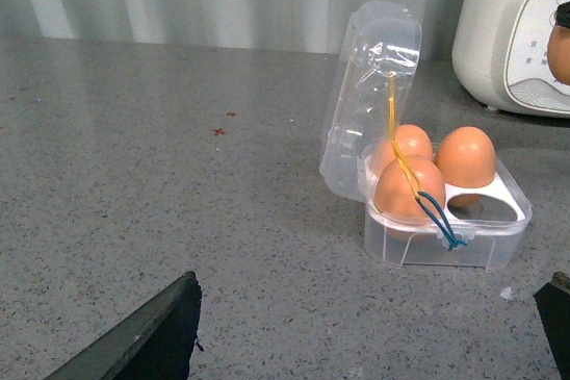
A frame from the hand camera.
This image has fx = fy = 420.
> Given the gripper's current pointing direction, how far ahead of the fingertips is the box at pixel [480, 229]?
0.116 m or so.
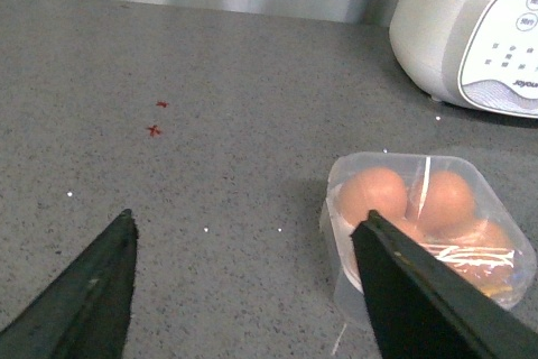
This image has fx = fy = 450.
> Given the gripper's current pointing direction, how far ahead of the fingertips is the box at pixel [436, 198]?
0.144 m or so.
